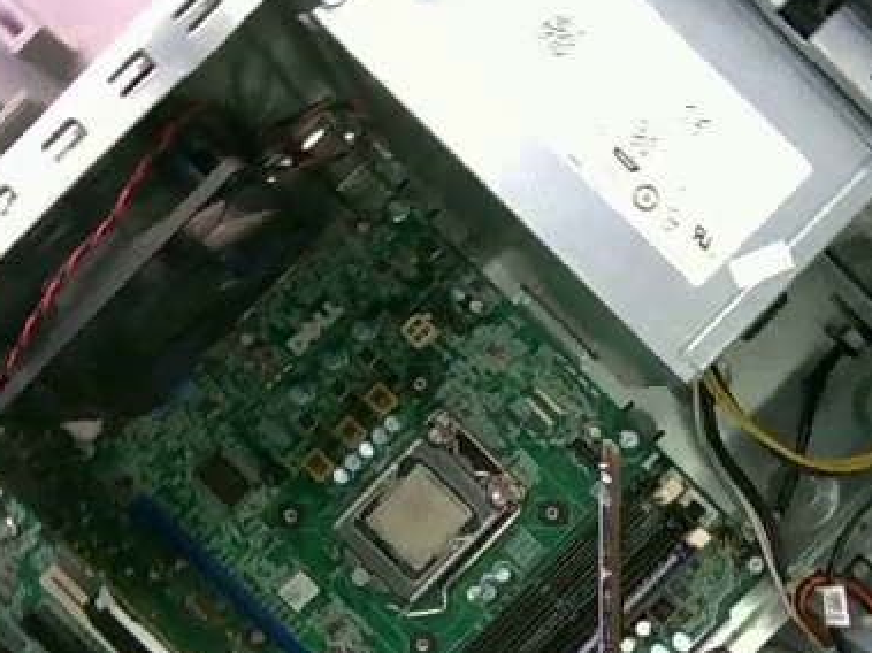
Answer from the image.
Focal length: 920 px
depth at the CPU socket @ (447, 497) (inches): 14
